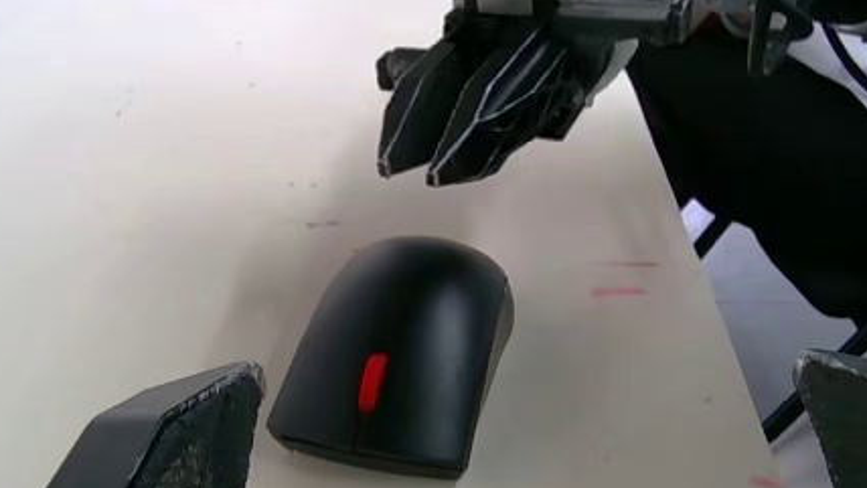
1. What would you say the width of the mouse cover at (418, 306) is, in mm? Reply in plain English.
The physical width of the mouse cover at (418, 306) comes out to 59 millimeters.
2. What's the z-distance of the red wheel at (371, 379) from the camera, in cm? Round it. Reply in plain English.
The depth of the red wheel at (371, 379) is 22 centimeters.
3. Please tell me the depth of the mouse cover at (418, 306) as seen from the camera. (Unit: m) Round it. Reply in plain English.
The camera sees the mouse cover at (418, 306) at a depth of 0.24 meters.
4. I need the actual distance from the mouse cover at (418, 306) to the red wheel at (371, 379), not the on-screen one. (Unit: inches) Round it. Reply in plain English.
The direct distance between the mouse cover at (418, 306) and the red wheel at (371, 379) works out to 1 inch.
